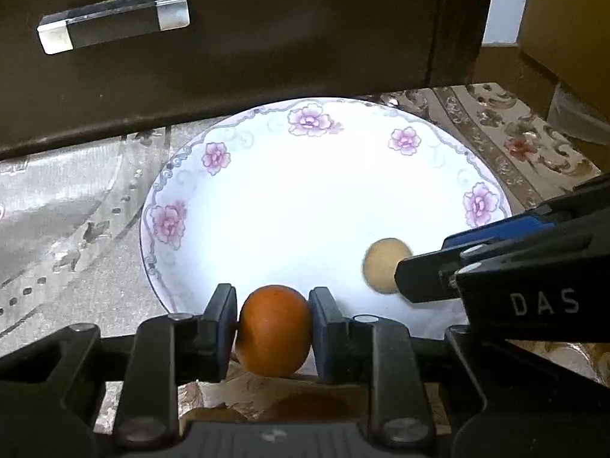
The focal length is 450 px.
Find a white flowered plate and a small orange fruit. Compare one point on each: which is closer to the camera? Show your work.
White flowered plate: at (284, 194), depth ~ 25.1 cm
Small orange fruit: at (274, 337), depth ~ 12.9 cm
Comparison: 12.9 < 25.1
Closer to the camera: small orange fruit
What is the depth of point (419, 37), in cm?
30.4
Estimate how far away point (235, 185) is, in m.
0.253
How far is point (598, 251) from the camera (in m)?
0.066
